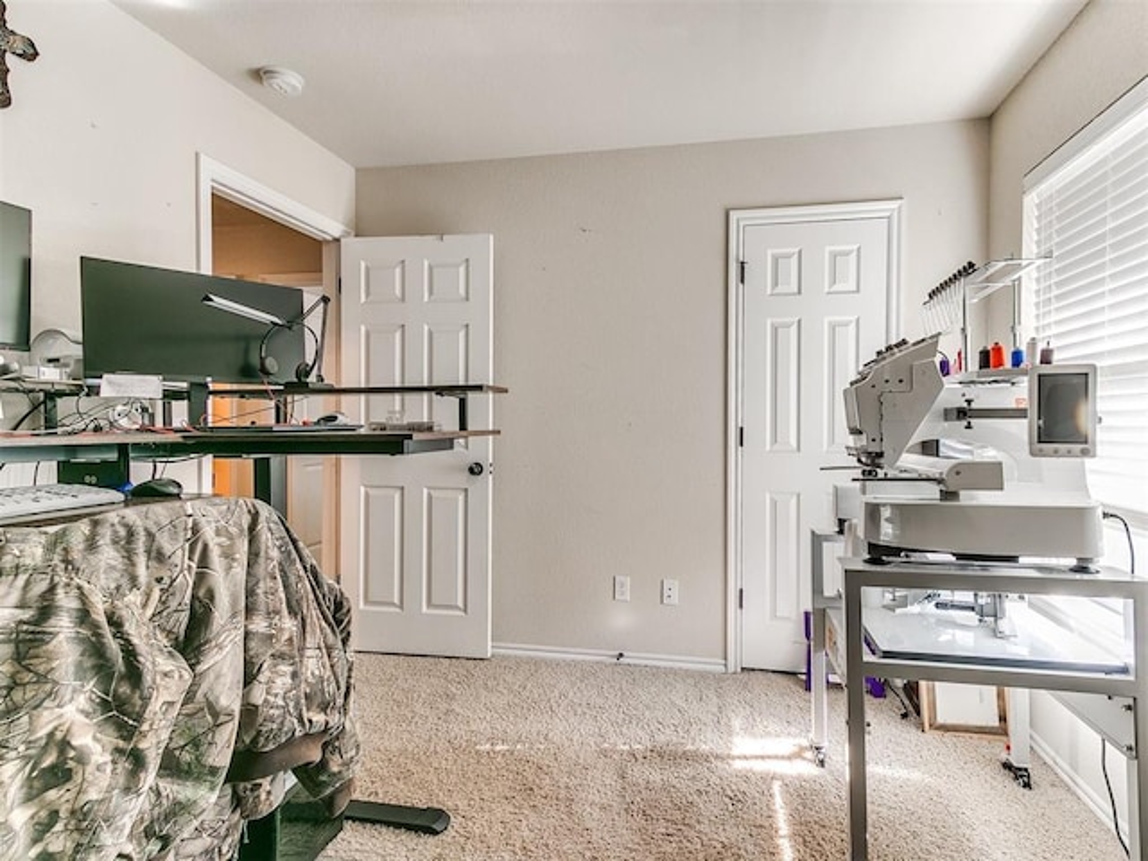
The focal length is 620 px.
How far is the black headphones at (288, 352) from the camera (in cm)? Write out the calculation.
Edge pixels: (257, 351), (322, 351)
Real size ≈ 23.1 cm
Size in pixels = 322 − 257 = 65 px
Depth = focal length × real size / size in pixels = 620 × 23.1 / 65 = 220.3 cm
